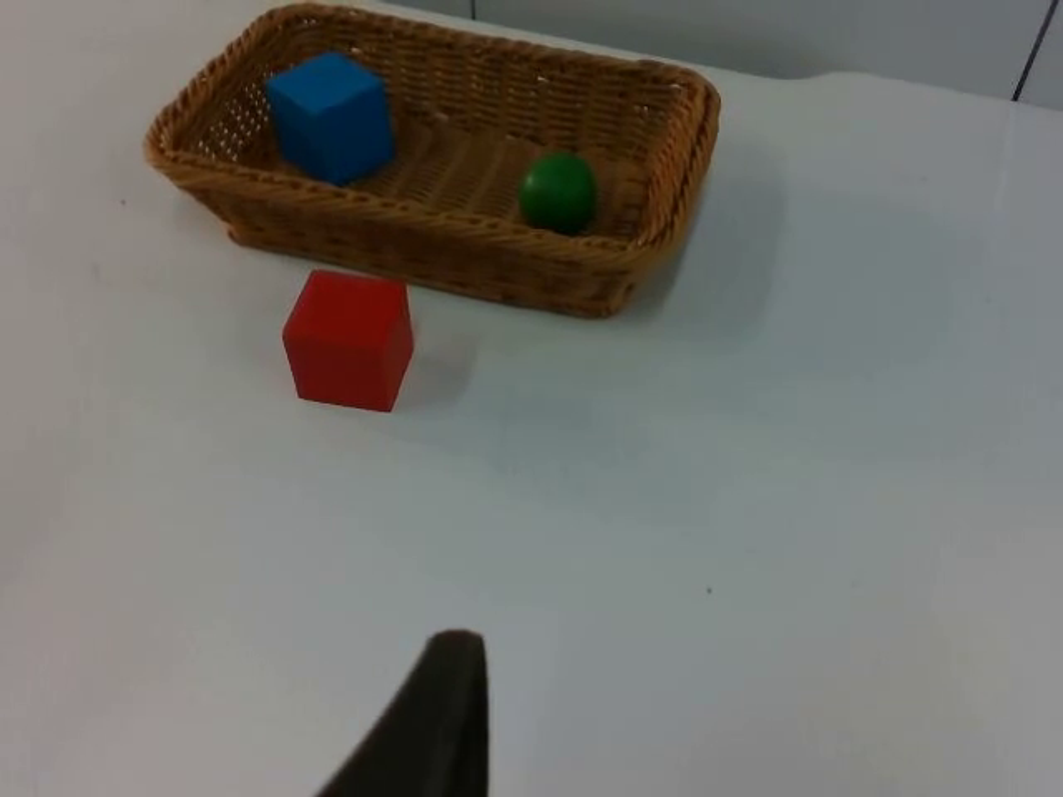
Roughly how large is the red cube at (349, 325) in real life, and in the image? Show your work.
Real size ≈ 6.5 cm
Edge pixels: (338, 404), (357, 276)
Apparent size = √((357 - 338)² + (404 - 276)²) = 129 px
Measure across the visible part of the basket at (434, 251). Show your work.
Real size ≈ 30.1 cm
Edge pixels: (164, 108), (697, 203)
Apparent size = √((697 - 164)² + (203 - 108)²) = 541 px
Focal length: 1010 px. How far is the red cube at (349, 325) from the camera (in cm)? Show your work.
Distance = focal length × real size / apparent size = 1010 × 6.5 / 129 = 50.9 cm
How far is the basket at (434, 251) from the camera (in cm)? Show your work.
Distance = focal length × real size / apparent size = 1010 × 30.1 / 541 = 56.2 cm
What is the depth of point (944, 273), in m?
0.59
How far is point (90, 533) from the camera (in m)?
0.47
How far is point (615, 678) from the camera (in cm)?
42.5
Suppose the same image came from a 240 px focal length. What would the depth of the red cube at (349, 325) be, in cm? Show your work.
Distance = focal length × real size / apparent size = 240 × 6.5 / 129 = 12.1 cm
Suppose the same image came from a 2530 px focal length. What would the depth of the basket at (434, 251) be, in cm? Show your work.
Distance = focal length × real size / apparent size = 2530 × 30.1 / 541 = 140.8 cm
